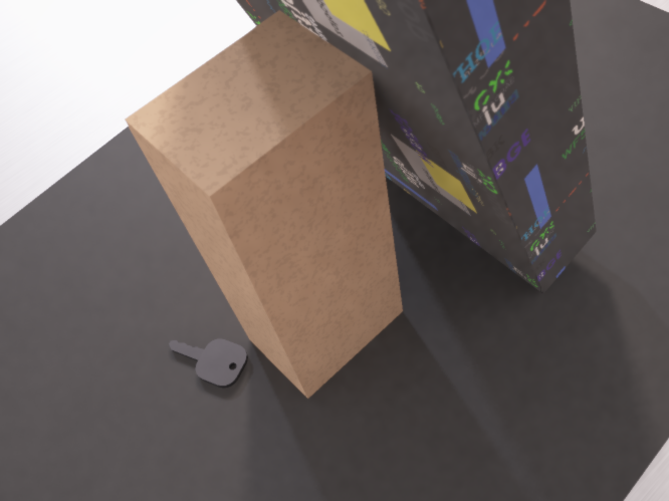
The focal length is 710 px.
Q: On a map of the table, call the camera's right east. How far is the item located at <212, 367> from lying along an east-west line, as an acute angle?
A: 25 degrees
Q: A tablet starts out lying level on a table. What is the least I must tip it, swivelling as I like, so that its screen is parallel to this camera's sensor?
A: 34 degrees
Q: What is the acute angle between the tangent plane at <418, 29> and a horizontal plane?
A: 71 degrees
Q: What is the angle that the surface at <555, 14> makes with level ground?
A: 90 degrees
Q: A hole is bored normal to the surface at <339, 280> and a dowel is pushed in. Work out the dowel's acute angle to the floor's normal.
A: 90 degrees
